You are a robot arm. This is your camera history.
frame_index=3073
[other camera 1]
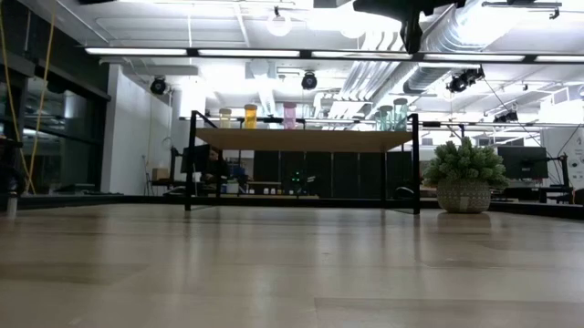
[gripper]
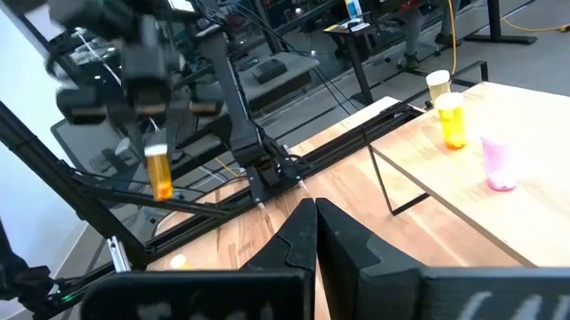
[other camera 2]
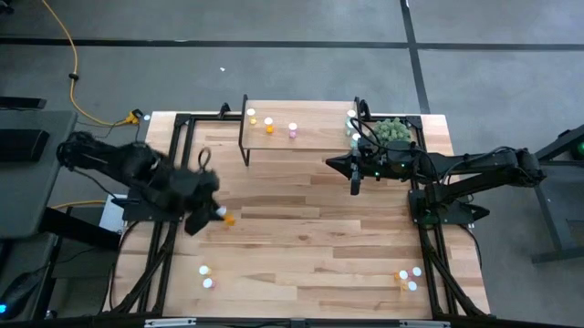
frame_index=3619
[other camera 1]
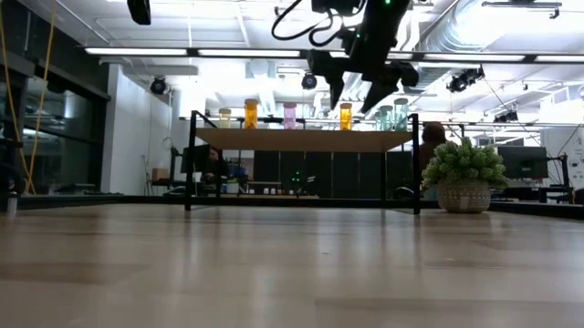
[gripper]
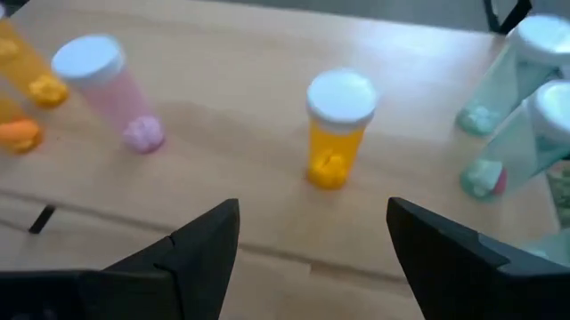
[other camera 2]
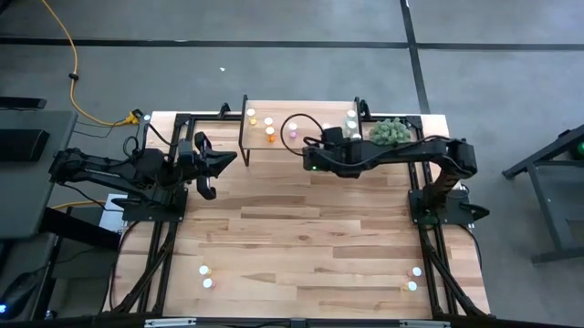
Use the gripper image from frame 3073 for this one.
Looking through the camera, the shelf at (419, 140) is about 0.38 m away.
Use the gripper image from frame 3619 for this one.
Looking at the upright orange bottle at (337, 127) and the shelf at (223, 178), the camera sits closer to the upright orange bottle.
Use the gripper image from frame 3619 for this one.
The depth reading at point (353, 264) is 0.14 m.
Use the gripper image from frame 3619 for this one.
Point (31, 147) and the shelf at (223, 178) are 0.12 m apart.
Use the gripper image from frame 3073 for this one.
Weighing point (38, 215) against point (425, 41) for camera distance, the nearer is point (38, 215).
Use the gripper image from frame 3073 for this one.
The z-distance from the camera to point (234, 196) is 0.72 m.
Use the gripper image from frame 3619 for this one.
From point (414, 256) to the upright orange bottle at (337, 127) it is 0.05 m.
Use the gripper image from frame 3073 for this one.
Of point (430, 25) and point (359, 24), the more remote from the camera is point (430, 25).
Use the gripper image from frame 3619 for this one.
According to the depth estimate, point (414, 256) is 0.09 m from the camera.
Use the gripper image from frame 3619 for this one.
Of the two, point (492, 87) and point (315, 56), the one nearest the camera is point (492, 87).
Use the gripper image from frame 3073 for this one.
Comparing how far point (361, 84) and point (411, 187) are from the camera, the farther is point (361, 84).
